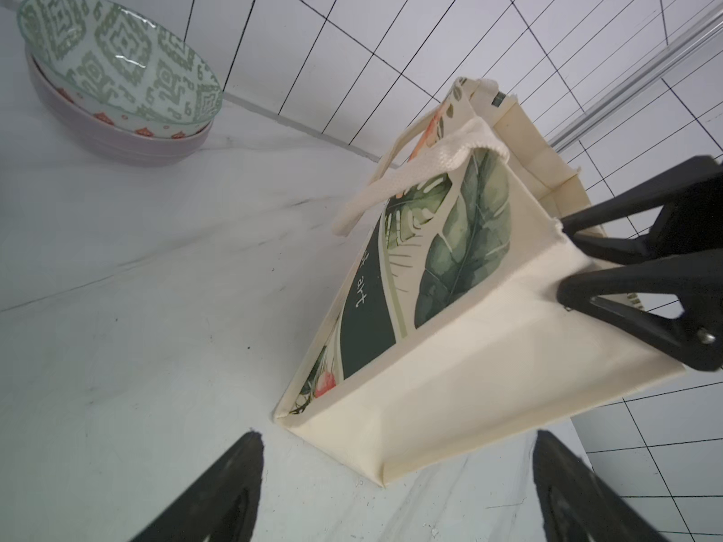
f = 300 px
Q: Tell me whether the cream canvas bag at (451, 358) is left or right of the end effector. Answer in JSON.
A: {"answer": "right"}
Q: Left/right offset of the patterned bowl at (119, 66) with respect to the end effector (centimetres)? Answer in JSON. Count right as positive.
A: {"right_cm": -23.3}
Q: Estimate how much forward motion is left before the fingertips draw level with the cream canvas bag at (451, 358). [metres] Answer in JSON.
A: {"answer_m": 0.087}
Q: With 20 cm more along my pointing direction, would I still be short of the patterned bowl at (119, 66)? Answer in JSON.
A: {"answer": true}
